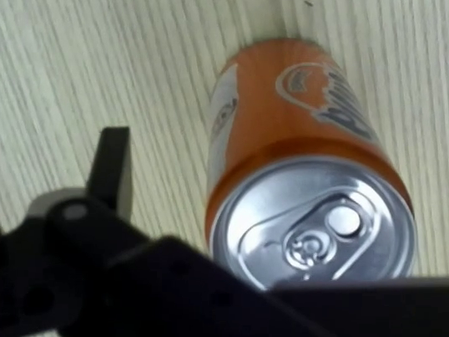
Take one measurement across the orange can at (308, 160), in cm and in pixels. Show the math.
Physical span: about 4.9 cm
Opposite edges: (207, 168), (385, 155)
Span in pixels = sqrt((385 - 207)^2 + (168 - 155)^2) = 178 px
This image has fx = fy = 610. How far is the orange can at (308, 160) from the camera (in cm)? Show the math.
Distance from the camera = focal length * physical span / span in pixels = 610 * 4.9 / 178 = 16.8 cm
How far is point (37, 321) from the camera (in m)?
0.115
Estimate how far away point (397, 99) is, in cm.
25.4
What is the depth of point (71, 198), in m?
0.118
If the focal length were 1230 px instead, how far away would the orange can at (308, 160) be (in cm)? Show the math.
Distance from the camera = focal length * physical span / span in pixels = 1230 * 4.9 / 178 = 33.9 cm
